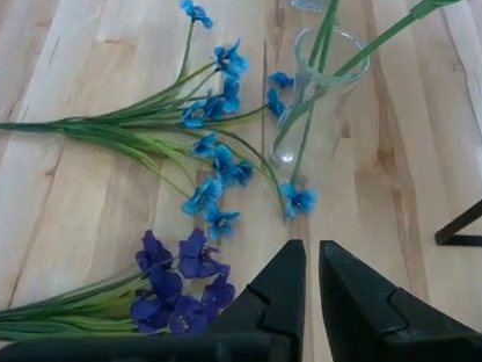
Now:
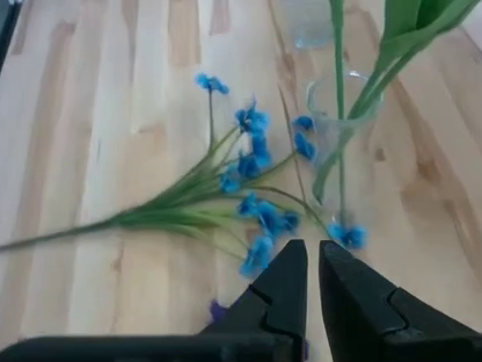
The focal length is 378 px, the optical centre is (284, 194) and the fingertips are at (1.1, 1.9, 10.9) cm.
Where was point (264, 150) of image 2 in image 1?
[235, 95]
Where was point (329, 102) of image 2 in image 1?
[315, 58]
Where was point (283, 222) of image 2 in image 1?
[237, 170]
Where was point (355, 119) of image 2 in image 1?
[335, 77]
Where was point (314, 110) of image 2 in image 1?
[299, 58]
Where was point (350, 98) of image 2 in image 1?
[335, 57]
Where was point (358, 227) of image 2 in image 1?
[308, 192]
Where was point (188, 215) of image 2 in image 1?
[140, 139]
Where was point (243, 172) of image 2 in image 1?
[208, 112]
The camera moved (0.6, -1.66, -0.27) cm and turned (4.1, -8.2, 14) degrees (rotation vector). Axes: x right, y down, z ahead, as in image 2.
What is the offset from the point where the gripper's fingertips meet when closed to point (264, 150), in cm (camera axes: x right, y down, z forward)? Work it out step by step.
In image 1: (235, 95)
Lens distortion: small
Corrected for the turn = (235, 95) rotated by (-4.1, 8.2, -14) degrees = (271, 132)
Parallax in y = 132 - 150 = -18 px
Pixels from centre = 132 - 194 = -62 px
Depth = (focal length × move down - pixels from centre × move ahead) / parallax = (378 × (-1.66) - (-62) × (-0.27)) / (-18) = (-627.48 - 16.74) / (-18) = -644.22 / (-18) = 35.8 cm
Right of the camera = (x - centre x) × depth / focal length = (264 - 284) × 35.8 / 378 = -1.9 cm
Down from the camera = (y - centre y) × depth / focal length = (150 - 194) × 35.8 / 378 = -4.2 cm
From the fingertips = (right, down, depth) - fingertips = (-1.9, -4.2, 35.8) - (1.1, 1.9, 10.9) = (-3.0, -6.1, 24.9) cm
Between the fingers? no
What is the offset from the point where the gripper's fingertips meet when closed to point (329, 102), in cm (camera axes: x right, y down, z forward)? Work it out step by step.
In image 1: (315, 58)
Lens distortion: small
Corrected for the turn = (315, 58) rotated by (-4.1, 8.2, -14) degrees = (338, 76)
Parallax in y = 76 - 102 = -26 px
Pixels from centre = 76 - 194 = -118 px
Depth = (focal length × move down - pixels from centre × move ahead) / parallax = (378 × (-1.66) - (-118) × (-0.27)) / (-26) = (-627.48 - 31.86) / (-26) = -659.34 / (-26) = 25.4 cm
Right of the camera = (x - centre x) × depth / focal length = (329 - 284) × 25.4 / 378 = 3.0 cm
Down from the camera = (y - centre y) × depth / focal length = (102 - 194) × 25.4 / 378 = -6.2 cm
From the fingertips = (right, down, depth) - fingertips = (3.0, -6.2, 25.4) - (1.1, 1.9, 10.9) = (1.9, -8.1, 14.5) cm
Between the fingers? no
